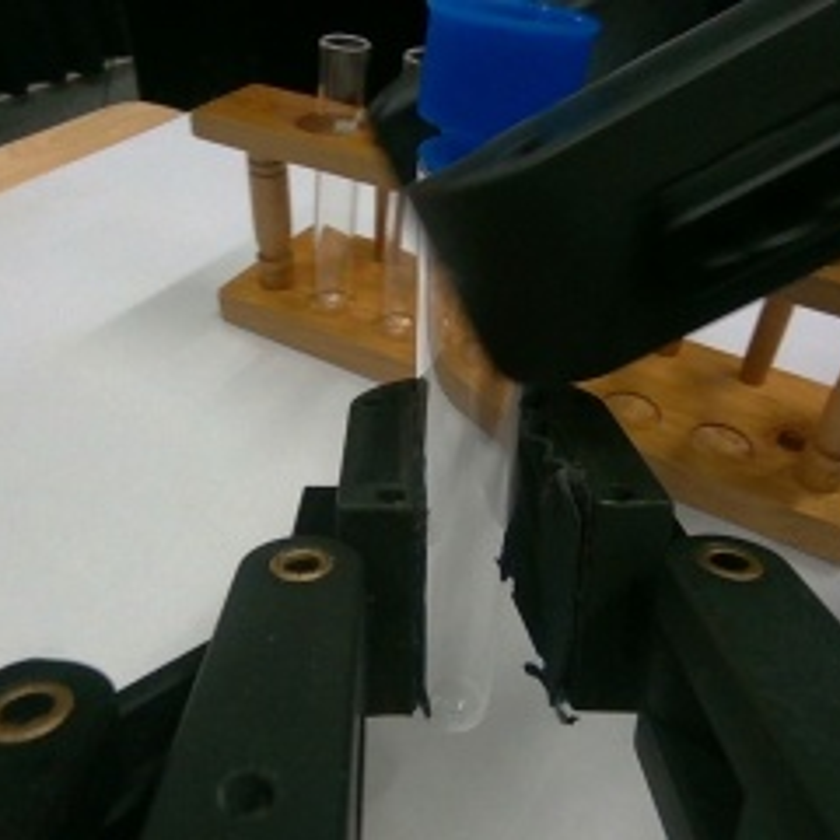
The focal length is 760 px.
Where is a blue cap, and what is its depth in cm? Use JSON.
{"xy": [509, 47], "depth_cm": 5.8}
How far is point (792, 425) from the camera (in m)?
0.250
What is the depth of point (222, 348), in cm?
29.8
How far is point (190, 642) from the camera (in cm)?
20.2
